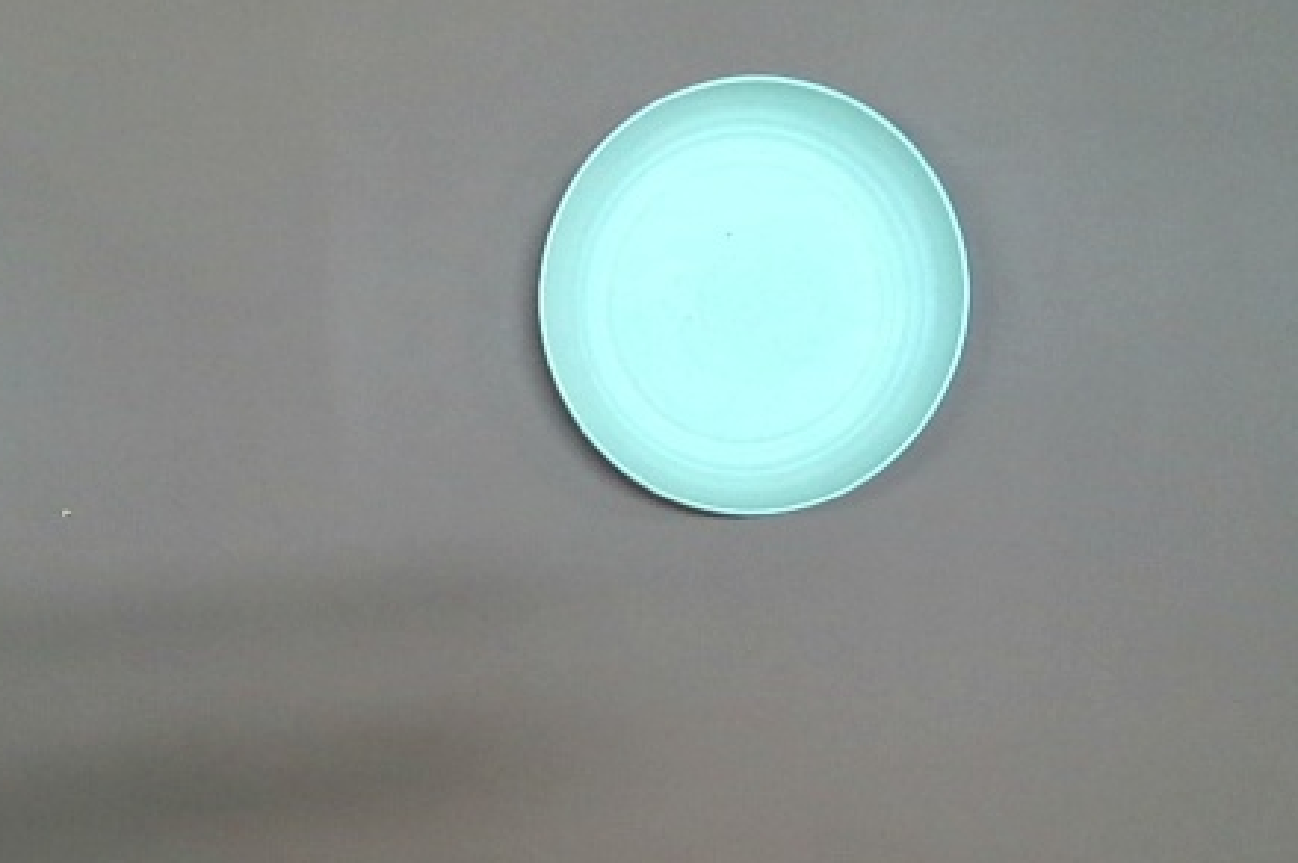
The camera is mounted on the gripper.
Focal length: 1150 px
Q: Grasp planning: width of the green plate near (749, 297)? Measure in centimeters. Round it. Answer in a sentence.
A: The real-world width of the green plate near (749, 297) is close to 23 centimetres.
